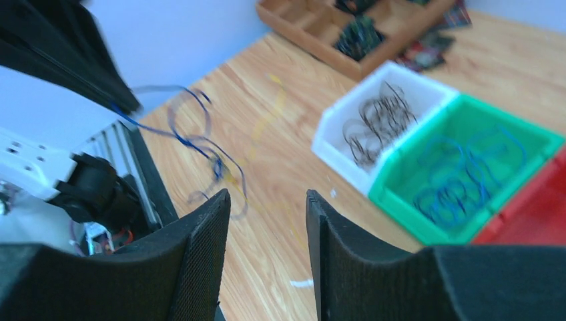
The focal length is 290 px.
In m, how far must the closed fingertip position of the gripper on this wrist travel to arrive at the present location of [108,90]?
0.134

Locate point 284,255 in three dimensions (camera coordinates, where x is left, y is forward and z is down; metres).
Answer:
(-0.005, 0.404, 0.136)

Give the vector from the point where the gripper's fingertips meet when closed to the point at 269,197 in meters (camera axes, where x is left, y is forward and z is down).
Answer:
(0.012, 0.317, 0.043)

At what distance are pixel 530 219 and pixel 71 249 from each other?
2.350ft

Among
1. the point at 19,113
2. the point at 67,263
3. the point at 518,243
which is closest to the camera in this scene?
the point at 67,263

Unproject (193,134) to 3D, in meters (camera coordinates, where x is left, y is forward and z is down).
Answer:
(0.185, 0.614, -0.053)

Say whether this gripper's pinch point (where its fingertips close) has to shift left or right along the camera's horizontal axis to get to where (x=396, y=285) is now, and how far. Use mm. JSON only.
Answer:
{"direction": "right", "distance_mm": 24}

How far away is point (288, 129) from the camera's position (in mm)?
539

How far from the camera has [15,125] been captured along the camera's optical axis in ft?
2.027

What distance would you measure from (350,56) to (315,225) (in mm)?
487

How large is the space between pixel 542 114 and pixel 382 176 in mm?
271

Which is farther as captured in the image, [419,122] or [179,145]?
[179,145]

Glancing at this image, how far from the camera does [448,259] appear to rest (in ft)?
0.107

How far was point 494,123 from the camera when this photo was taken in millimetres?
354

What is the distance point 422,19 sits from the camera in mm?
536

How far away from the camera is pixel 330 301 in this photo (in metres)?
0.083

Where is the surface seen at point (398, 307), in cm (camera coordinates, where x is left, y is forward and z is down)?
(-1.9, 4.5, 2.3)

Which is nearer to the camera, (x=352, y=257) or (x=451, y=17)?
(x=352, y=257)

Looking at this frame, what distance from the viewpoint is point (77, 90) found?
0.184 m

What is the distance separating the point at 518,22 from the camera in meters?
0.522

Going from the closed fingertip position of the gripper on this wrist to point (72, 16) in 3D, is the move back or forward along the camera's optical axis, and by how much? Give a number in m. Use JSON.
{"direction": "forward", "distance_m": 0.038}

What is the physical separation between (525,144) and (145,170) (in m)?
0.640

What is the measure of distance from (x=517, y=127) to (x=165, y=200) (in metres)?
0.547

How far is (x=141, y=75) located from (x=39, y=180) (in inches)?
15.38

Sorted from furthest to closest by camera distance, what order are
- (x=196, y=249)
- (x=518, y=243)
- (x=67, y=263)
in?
(x=518, y=243) > (x=196, y=249) > (x=67, y=263)

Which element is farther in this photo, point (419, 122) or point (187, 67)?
point (187, 67)

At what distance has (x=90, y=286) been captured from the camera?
1.75 inches
